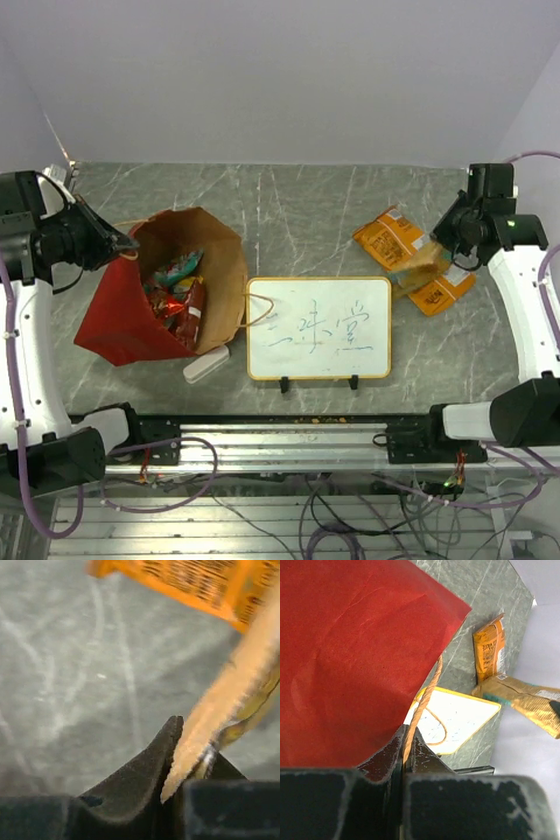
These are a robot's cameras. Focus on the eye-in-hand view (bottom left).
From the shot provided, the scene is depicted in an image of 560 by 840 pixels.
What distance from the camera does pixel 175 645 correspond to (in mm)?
395

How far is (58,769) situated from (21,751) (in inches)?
2.22

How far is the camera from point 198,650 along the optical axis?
385mm

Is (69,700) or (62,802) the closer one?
(62,802)

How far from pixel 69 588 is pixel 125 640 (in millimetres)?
85

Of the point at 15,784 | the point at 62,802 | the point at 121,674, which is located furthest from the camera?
the point at 15,784

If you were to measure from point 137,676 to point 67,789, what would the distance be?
17.1 centimetres

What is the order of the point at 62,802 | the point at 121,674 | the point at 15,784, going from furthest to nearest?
the point at 15,784
the point at 121,674
the point at 62,802

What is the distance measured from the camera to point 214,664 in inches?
14.94

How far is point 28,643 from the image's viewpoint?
482 millimetres

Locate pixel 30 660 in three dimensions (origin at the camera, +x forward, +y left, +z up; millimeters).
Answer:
(486, 123, 46)

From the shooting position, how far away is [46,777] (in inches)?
20.24

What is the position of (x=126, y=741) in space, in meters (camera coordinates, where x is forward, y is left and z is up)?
(0.447, 0.013, -0.044)

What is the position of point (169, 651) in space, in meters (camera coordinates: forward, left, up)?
(0.400, -0.029, 0.048)

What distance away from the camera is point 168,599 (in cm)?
38.8

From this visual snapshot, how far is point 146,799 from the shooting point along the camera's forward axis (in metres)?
0.076

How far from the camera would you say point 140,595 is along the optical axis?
40.1 cm

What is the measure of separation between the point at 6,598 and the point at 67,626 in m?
0.087

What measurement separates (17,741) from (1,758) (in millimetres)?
39

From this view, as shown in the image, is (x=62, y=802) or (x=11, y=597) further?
(x=11, y=597)

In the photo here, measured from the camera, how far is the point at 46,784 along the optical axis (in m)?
0.518

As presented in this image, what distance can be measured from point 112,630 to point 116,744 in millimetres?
123
